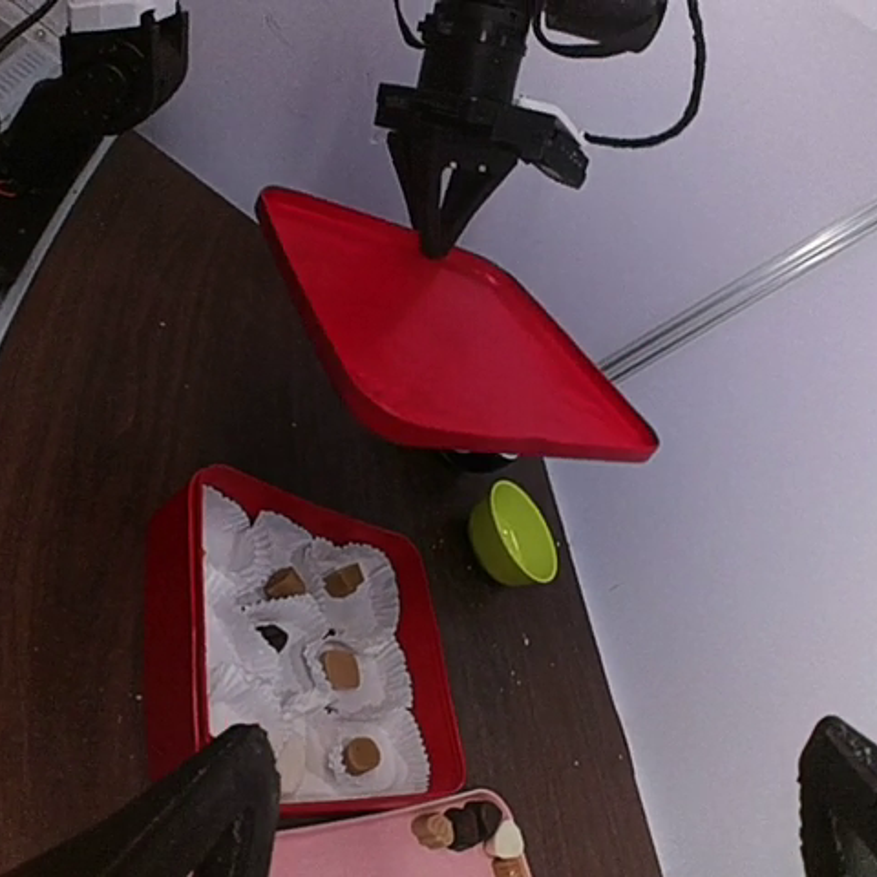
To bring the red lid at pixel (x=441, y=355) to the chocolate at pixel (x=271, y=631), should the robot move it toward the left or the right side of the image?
left
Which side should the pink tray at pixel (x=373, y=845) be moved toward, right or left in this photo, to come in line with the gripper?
right
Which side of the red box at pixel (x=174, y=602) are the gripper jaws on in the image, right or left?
right
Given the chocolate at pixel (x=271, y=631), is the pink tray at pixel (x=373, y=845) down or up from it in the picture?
down
